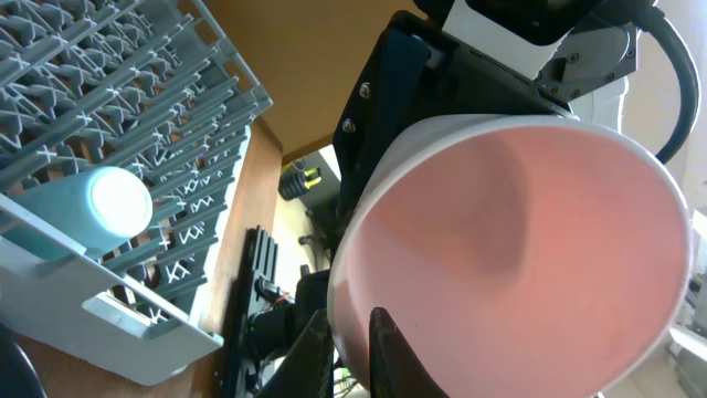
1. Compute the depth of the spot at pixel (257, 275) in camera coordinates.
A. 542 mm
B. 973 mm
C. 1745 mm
A
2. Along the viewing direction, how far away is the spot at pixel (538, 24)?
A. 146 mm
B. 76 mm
A
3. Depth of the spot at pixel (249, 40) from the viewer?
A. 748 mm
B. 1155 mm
A
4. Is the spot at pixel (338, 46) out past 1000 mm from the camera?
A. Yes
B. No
B
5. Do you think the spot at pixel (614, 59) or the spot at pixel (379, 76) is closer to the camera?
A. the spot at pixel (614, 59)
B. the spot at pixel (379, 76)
B
